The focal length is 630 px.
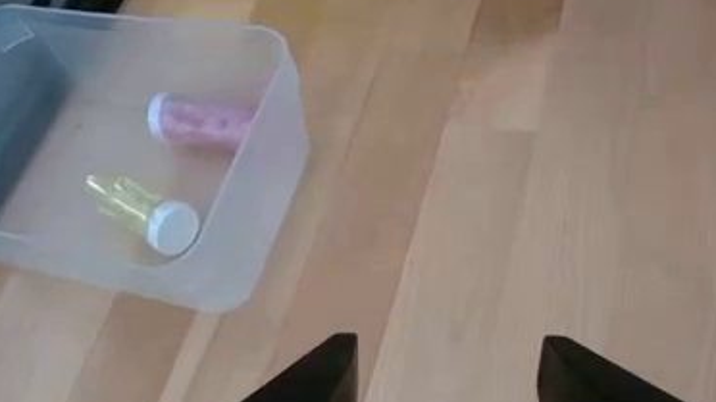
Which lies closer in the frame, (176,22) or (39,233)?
(176,22)

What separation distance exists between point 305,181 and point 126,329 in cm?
11.6

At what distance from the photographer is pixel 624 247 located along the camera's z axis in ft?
0.902

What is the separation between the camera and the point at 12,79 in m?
0.369

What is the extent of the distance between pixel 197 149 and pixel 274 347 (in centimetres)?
13.0

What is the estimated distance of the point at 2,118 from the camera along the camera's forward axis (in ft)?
1.200

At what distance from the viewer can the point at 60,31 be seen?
356 millimetres

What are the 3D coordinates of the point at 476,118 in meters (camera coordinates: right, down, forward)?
(0.063, -0.043, 0.331)

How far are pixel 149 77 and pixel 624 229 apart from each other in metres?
0.264

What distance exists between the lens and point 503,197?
11.90 inches

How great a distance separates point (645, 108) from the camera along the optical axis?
1.021 ft

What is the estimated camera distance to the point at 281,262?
31.0cm

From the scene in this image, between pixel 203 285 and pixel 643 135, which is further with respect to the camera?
pixel 643 135

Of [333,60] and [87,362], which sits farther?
[333,60]

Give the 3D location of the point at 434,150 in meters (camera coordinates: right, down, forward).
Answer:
(0.040, -0.025, 0.325)

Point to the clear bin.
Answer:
(6, 158)

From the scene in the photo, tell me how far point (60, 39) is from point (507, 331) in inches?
11.37

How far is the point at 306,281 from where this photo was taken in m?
0.301
